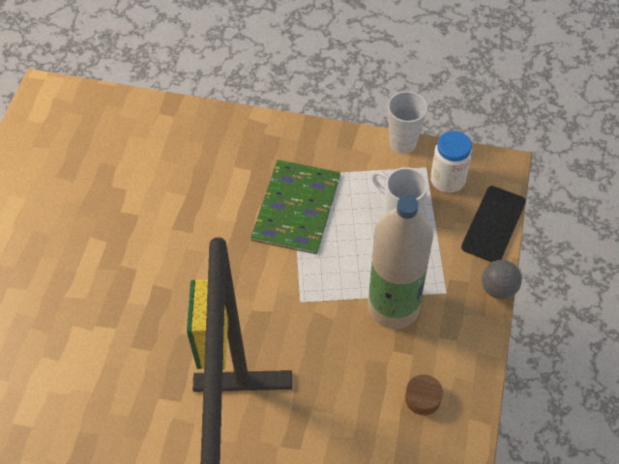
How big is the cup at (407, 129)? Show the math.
True size ≈ 11.7 cm
Endpoints: (407, 91), (407, 153)
Apparent size = 153 - 91 = 62 px
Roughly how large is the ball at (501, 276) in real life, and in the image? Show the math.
True size ≈ 6.4 cm
Endpoints: (501, 260), (501, 299)
Apparent size = 299 - 260 = 39 px
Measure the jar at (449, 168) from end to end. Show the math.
True size ≈ 11.6 cm
Endpoints: (445, 192), (457, 132)
Apparent size = √((457 - 445)² + (192 - 132)²) = 61 px
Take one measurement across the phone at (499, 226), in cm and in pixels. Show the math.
True size ≈ 7.1 cm
Endpoints: (475, 216), (513, 232)
Apparent size = √((513 - 475)² + (232 - 216)²) = 41 px
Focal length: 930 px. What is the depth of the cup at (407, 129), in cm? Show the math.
Distance = focal length × true size / apparent size = 930 × 11.7 / 62 = 175.5 cm
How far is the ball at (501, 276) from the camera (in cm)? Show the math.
Distance = focal length × true size / apparent size = 930 × 6.4 / 39 = 152.6 cm
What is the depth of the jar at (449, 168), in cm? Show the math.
Distance = focal length × true size / apparent size = 930 × 11.6 / 61 = 176.9 cm
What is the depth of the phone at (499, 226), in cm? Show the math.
Distance = focal length × true size / apparent size = 930 × 7.1 / 41 = 161.0 cm
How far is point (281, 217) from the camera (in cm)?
167.5
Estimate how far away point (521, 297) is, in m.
2.620
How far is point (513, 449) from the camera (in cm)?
238.7
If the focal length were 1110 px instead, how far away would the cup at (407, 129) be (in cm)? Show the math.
Distance = focal length × true size / apparent size = 1110 × 11.7 / 62 = 209.5 cm
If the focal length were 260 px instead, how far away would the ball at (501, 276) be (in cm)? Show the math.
Distance = focal length × true size / apparent size = 260 × 6.4 / 39 = 42.7 cm
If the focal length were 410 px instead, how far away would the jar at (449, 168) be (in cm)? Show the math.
Distance = focal length × true size / apparent size = 410 × 11.6 / 61 = 78.0 cm
